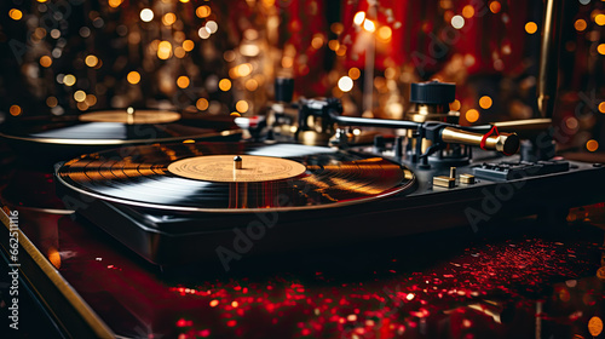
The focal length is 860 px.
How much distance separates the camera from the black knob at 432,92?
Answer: 79.2cm
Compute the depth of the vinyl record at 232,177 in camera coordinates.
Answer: 69.5cm
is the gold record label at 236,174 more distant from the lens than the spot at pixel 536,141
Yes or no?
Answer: no
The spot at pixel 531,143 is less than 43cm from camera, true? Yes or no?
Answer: no
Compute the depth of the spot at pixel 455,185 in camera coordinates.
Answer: 68.6cm
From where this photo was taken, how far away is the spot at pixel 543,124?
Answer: 81.9cm
